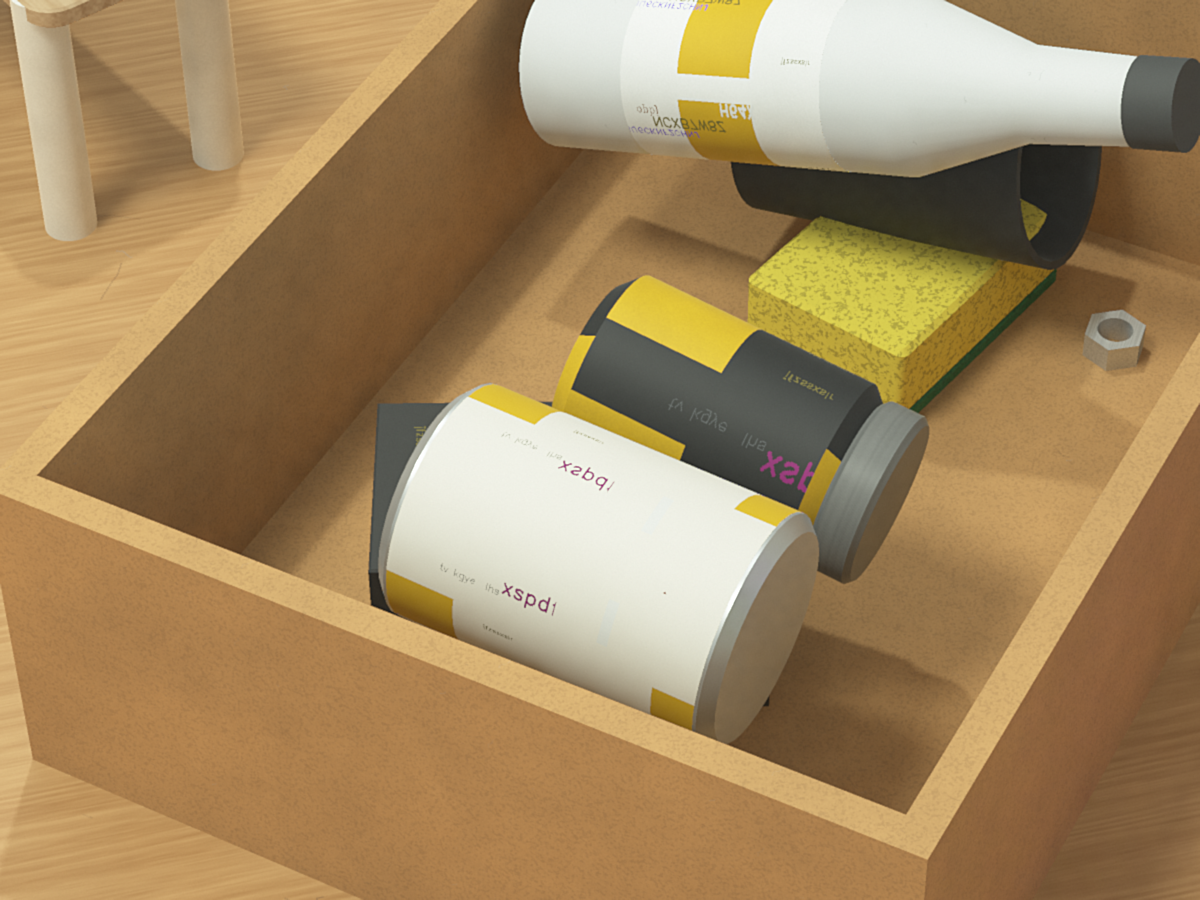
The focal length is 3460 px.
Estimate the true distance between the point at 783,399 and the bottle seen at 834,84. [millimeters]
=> About 139 mm apart.
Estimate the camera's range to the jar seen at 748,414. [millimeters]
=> The camera is 1030 mm from the jar seen at 748,414.
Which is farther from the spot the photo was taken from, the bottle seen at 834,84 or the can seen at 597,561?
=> My answer is the bottle.
